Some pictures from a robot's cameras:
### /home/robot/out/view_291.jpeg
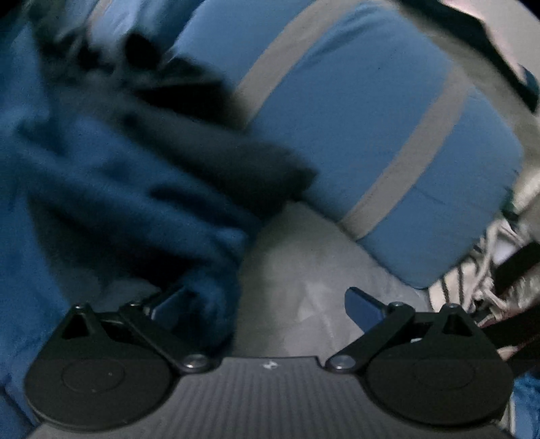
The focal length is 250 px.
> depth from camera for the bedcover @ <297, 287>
Around 10 inches.
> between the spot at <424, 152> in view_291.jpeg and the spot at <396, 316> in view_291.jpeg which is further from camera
The spot at <424, 152> in view_291.jpeg.
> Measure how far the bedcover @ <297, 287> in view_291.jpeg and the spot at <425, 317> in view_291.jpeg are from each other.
Around 7 inches.
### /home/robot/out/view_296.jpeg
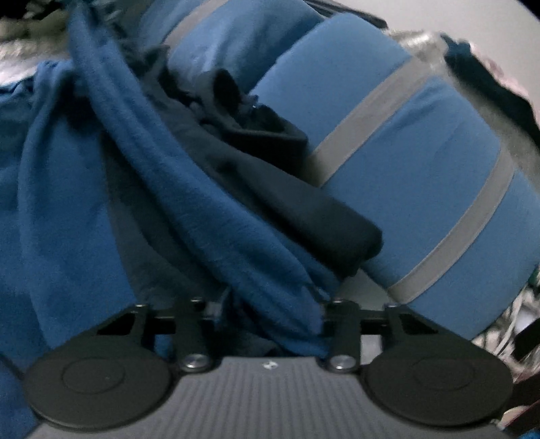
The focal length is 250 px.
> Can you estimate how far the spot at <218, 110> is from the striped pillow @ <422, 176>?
Around 11 inches.
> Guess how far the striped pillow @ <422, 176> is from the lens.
Around 12 inches.
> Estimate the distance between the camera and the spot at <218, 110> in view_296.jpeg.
Around 11 inches.
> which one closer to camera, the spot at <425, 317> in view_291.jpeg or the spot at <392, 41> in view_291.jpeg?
The spot at <425, 317> in view_291.jpeg.
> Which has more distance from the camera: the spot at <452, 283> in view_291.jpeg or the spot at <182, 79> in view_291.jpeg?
The spot at <452, 283> in view_291.jpeg.
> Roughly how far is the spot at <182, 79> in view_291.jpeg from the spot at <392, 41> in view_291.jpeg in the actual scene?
Around 11 inches.
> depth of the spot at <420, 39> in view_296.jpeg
Around 13 inches.
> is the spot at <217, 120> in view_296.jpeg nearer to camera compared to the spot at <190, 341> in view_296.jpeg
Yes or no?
No.
